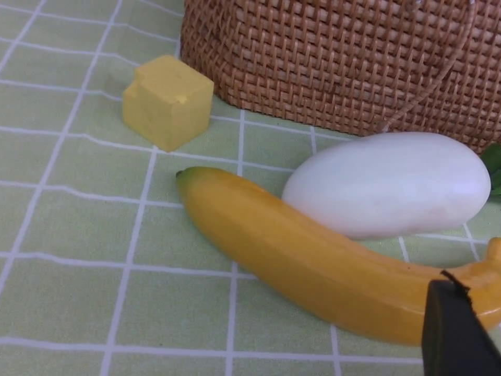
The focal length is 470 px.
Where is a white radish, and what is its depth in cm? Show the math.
Location: (388, 183)
Edge pixels: (379, 134), (391, 236)
Size in the image = √((391 − 379)² + (236 − 134)²) = 103 px
True size ≈ 5.9 cm
Depth = focal length × true size ÷ size in the image = 470 × 5.9 ÷ 103 = 26.9 cm
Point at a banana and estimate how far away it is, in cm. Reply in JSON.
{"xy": [295, 256], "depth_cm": 21.6}
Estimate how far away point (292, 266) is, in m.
0.216
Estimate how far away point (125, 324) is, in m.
0.207
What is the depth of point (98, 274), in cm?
22.0
